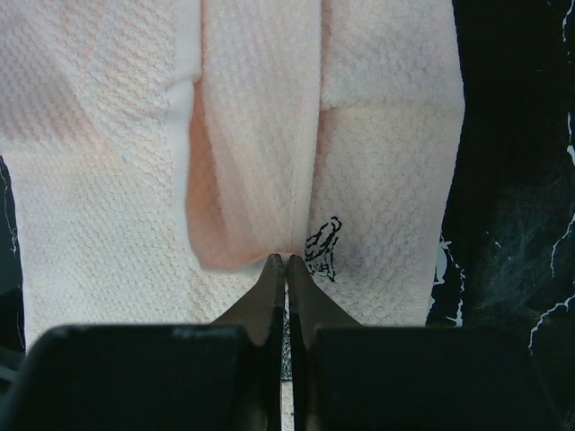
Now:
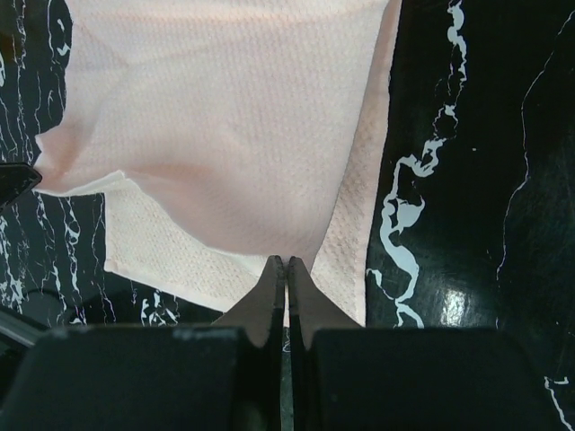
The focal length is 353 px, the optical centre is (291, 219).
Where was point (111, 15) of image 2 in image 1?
out of view
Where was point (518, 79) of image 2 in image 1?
out of view
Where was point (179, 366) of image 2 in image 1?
on the gripper
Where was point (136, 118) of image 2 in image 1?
out of view
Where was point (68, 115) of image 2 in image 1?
out of view
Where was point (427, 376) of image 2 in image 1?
on the gripper
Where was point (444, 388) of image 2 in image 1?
on the gripper
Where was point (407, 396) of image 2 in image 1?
on the gripper
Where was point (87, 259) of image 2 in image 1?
out of view
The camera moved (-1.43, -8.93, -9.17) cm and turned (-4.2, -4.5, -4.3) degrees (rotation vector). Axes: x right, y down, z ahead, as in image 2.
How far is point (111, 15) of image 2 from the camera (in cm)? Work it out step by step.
Same point in image 1: out of view, so can't triangulate
Depth ≈ 25.8 cm
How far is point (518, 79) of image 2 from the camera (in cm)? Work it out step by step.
Same point in image 1: out of view, so can't triangulate
Depth ≈ 16.8 cm
